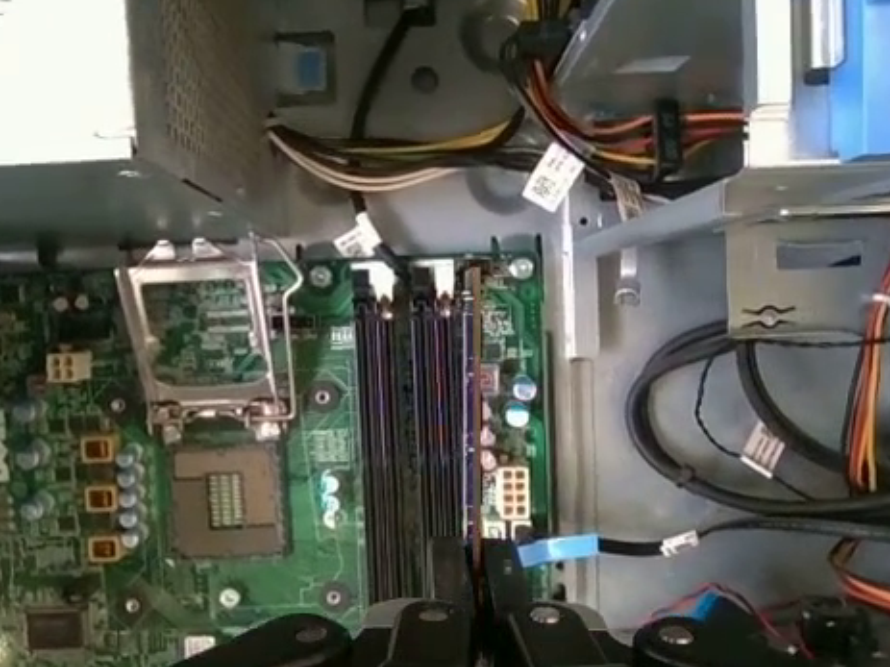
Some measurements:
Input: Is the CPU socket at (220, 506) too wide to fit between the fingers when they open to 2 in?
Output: no
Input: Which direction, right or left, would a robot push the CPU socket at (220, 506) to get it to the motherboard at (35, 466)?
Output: left
